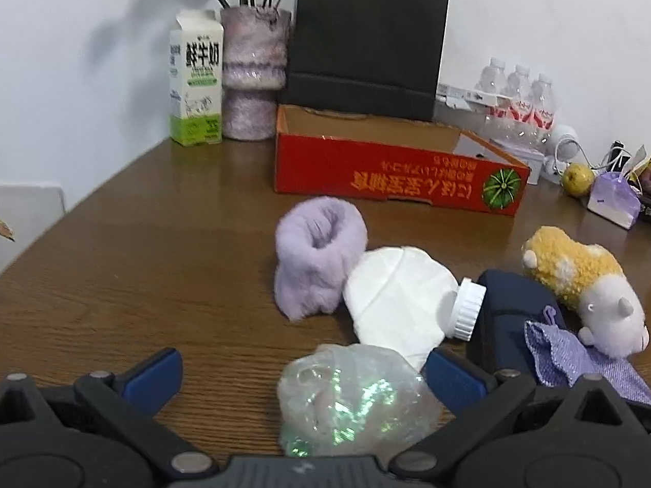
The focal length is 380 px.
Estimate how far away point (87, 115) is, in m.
0.729
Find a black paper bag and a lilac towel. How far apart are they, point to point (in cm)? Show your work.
Black paper bag: at (368, 35), depth: about 55.7 cm
Lilac towel: at (322, 235), depth: about 25.0 cm
Offset in the image plane: about 36.7 cm
Depth offset = 55.7 - 25.0 = 30.7 cm
Distance = sqrt(offset in the image plane^2 + depth offset^2) = sqrt(36.7^2 + 30.7^2) = 47.8 cm
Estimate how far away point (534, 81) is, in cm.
65.9
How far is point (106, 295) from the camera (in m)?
0.247
